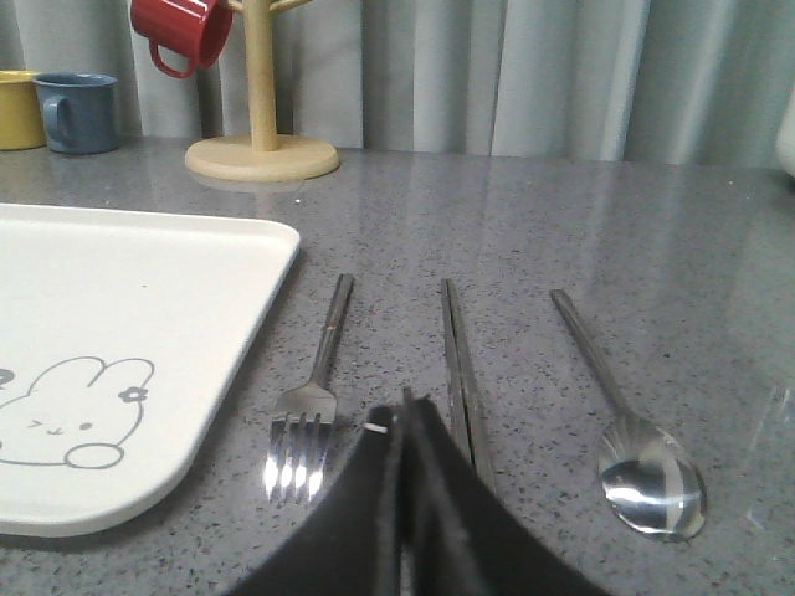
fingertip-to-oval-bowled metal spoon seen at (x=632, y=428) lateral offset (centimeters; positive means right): 9.4
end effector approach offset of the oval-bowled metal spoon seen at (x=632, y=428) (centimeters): 11.8
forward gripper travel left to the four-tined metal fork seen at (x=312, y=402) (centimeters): 11.1
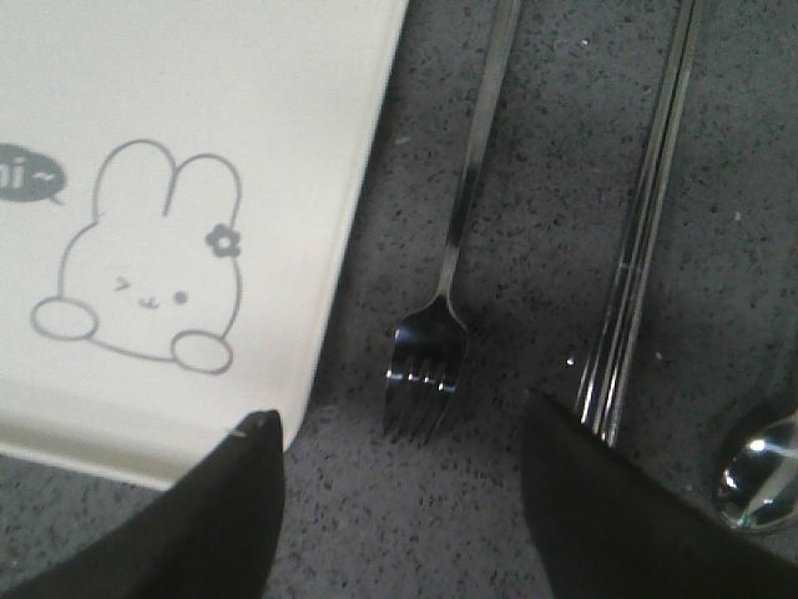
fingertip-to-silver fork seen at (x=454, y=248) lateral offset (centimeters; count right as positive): 1.7
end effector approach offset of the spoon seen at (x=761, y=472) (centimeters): 8.6
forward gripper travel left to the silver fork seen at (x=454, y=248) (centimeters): 10.8
